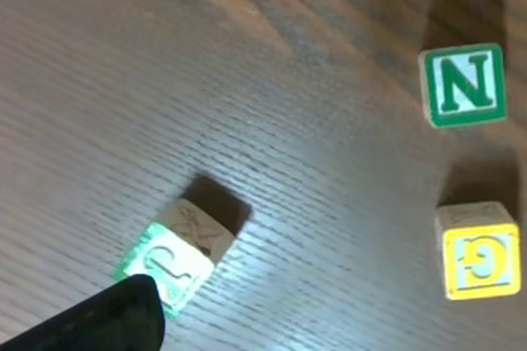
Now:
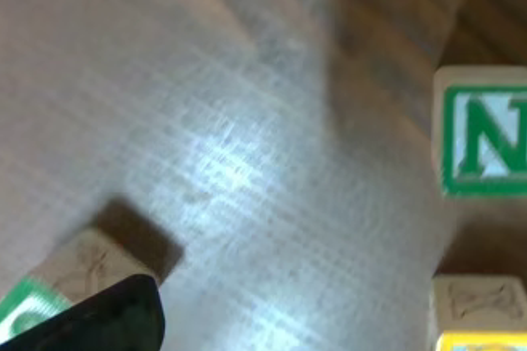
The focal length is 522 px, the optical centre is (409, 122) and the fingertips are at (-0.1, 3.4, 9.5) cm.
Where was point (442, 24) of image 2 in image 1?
[419, 21]
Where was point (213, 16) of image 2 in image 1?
[262, 34]
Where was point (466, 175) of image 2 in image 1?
[447, 112]
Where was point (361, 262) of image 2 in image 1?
[381, 201]
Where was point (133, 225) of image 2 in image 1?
[214, 192]
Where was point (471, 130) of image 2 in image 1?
[446, 81]
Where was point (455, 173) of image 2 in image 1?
[440, 112]
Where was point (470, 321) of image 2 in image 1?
[464, 222]
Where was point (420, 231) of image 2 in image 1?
[422, 173]
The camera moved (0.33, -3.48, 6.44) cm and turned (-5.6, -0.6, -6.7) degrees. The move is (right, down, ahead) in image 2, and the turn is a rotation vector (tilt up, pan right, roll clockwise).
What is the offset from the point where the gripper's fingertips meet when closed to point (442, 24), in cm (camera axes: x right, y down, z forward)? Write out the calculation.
In image 1: (419, 21)
Lens distortion: small
With the camera's turn undone = (419, 21) rotated by (5.6, 0.6, 6.7) degrees = (440, -31)
Shift in y = -31 - 24 = -55 px
Pixels from centre = -31 - 122 = -153 px
Depth = (focal length × move down - pixels from centre × move ahead) / shift = (522 × (-3.48) - (-153) × 6.44) / (-55) = (-1816.56 - (-985.32)) / (-55) = -831.24 / (-55) = 15.1 cm
Right of the camera = (x - centre x) × depth / focal length = (442 - 409) × 15.1 / 522 = 1.0 cm
Down from the camera = (y - centre y) × depth / focal length = (24 - 122) × 15.1 / 522 = -2.8 cm
Offset = (right, down, depth) - fingertips = (1.0, -2.8, 15.1) - (-0.1, 3.4, 9.5) = (1.1, -6.2, 5.6) cm
Between the fingers? no
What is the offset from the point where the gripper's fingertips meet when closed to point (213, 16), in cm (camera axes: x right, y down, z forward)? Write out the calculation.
In image 1: (262, 34)
Lens distortion: small
With the camera's turn undone = (262, 34) rotated by (5.6, 0.6, 6.7) degrees = (279, -36)
Shift in x = 279 - 213 = 66 px
Pixels from centre = 279 - 409 = -130 px
Depth = (focal length × move right - pixels from centre × move ahead) / shift = (522 × 0.33 - (-130) × 6.44) / 66 = (172.26 - (-837.2)) / 66 = 1009.46 / 66 = 15.3 cm
Right of the camera = (x - centre x) × depth / focal length = (213 - 409) × 15.3 / 522 = -5.7 cm
Down from the camera = (y - centre y) × depth / focal length = (16 - 122) × 15.3 / 522 = -3.1 cm
Offset = (right, down, depth) - fingertips = (-5.7, -3.1, 15.3) - (-0.1, 3.4, 9.5) = (-5.6, -6.5, 5.8) cm
Between the fingers? no
